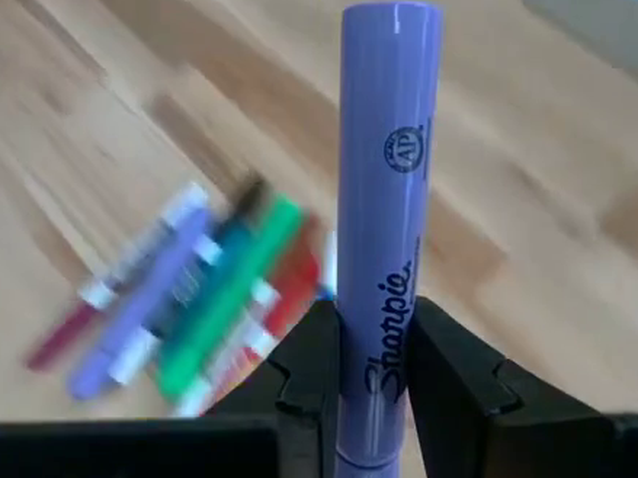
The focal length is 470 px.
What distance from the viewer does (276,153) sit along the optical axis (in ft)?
0.940

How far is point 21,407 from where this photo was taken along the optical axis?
263 millimetres

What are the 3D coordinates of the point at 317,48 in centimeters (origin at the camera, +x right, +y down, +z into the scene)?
(-0.1, -12.3, 30.4)

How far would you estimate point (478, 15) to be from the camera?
0.969 ft

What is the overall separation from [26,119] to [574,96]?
0.349 meters

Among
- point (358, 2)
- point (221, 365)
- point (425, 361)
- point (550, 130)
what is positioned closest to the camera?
point (425, 361)

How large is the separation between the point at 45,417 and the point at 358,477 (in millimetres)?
224

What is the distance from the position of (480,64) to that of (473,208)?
0.094 metres

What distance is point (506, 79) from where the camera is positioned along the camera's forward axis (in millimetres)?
281

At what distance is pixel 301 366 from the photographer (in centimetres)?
7.3

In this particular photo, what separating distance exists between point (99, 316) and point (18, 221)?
8.7 centimetres

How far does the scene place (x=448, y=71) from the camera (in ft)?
0.942

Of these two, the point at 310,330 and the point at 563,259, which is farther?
the point at 563,259

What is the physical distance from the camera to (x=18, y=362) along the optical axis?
271mm

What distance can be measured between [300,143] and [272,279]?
8.7 centimetres

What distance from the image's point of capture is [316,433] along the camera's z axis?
6.1 cm

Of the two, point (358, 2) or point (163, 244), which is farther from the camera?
point (358, 2)

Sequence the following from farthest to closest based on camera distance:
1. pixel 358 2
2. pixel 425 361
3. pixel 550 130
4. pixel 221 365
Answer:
pixel 358 2
pixel 550 130
pixel 221 365
pixel 425 361

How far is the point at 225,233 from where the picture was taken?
0.878 feet

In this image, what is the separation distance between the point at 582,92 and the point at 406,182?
244mm

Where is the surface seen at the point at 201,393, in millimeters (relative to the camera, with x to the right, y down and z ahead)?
(-60, 79, 244)

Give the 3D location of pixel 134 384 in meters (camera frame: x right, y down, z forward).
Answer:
(-0.100, 0.079, 0.259)
